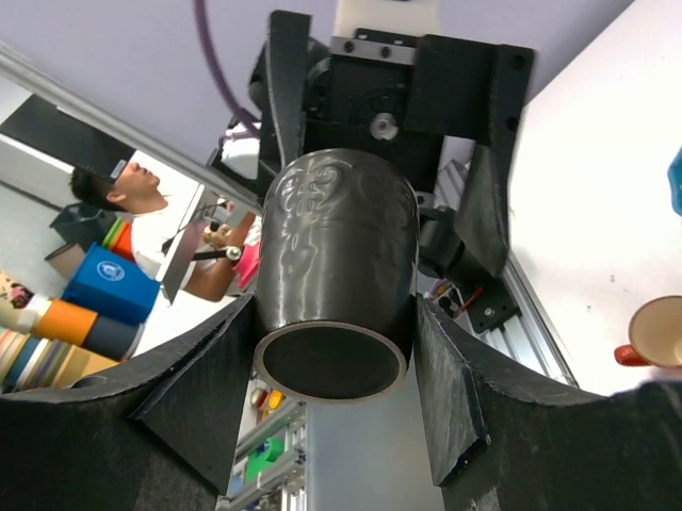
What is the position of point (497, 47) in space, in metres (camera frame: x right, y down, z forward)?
(0.077, -0.108, 0.217)

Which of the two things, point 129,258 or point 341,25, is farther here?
point 129,258

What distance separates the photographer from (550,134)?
660 millimetres

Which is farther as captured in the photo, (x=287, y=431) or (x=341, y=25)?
(x=287, y=431)

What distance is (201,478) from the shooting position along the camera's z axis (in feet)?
0.31

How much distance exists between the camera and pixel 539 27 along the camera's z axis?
0.69 m

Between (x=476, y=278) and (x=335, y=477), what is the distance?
0.41 m

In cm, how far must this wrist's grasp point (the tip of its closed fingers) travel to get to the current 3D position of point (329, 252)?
2.4

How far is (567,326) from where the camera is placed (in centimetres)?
48.9

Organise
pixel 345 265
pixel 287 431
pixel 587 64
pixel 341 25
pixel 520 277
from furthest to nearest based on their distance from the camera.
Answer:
pixel 287 431 → pixel 587 64 → pixel 520 277 → pixel 341 25 → pixel 345 265

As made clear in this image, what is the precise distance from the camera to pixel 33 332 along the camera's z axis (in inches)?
90.48

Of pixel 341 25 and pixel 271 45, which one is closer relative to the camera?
pixel 271 45

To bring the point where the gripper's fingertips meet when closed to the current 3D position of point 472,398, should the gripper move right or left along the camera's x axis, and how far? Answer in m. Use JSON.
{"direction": "right", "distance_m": 0.027}

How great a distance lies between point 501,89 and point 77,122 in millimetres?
882

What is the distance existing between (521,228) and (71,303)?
8.929 ft

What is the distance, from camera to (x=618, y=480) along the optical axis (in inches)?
1.53

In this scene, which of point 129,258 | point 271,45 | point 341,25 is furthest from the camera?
point 129,258

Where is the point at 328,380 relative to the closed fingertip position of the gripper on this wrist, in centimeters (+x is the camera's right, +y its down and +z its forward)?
(-0.2, 2.8, 0.3)

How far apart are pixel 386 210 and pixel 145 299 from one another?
290.5 cm

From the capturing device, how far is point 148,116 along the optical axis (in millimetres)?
732

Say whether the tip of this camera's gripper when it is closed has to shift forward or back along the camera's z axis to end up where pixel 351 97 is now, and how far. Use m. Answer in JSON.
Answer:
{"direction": "forward", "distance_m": 0.087}

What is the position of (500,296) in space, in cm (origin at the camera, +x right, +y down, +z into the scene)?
(20.9, 5.9, 57.8)

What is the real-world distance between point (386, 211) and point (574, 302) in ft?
1.43

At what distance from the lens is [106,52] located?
665mm

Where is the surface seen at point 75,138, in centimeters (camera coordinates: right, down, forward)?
(-53.7, -22.5, 81.1)

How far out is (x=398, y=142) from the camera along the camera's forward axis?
0.805 ft

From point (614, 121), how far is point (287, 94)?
0.55 m
